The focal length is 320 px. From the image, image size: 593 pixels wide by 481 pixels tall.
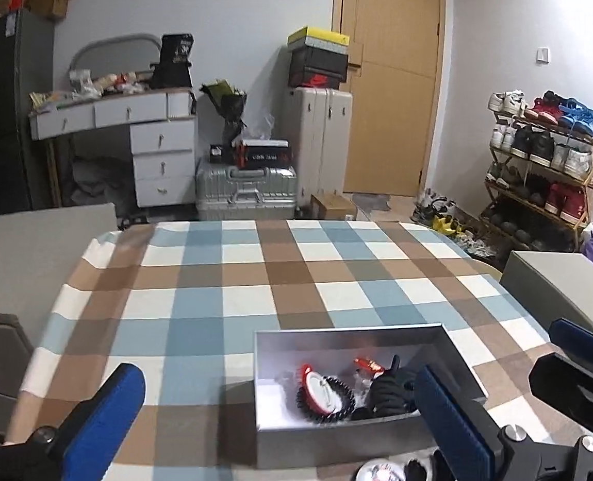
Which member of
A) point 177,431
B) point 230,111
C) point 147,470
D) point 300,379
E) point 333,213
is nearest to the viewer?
point 147,470

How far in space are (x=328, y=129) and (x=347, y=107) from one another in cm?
16.5

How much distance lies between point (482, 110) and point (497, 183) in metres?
0.723

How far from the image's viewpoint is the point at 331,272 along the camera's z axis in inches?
18.63

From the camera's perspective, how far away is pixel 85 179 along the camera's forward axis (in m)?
1.554

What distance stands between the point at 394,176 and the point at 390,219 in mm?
618

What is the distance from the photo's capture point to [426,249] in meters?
0.580

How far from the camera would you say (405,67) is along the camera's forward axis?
79.54 inches

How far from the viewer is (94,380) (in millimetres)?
244

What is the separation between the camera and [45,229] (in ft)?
1.434

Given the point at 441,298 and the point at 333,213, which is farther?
the point at 333,213

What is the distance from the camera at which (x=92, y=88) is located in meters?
1.294

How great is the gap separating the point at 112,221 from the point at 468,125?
2.299m

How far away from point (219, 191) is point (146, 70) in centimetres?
101.3

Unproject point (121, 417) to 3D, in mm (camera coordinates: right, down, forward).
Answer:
(-55, 54, 77)

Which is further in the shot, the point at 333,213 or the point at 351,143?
the point at 351,143

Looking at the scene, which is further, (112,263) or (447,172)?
(447,172)

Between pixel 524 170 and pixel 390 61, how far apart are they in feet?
3.985

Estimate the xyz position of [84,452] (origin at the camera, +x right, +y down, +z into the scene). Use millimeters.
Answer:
(-54, 52, 53)

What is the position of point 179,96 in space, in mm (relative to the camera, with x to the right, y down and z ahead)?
(-582, -754, 1432)

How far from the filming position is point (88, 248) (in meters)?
0.432

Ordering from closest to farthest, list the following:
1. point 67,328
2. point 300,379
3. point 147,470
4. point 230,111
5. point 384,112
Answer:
point 147,470, point 300,379, point 67,328, point 230,111, point 384,112

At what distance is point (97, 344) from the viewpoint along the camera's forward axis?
28.7cm
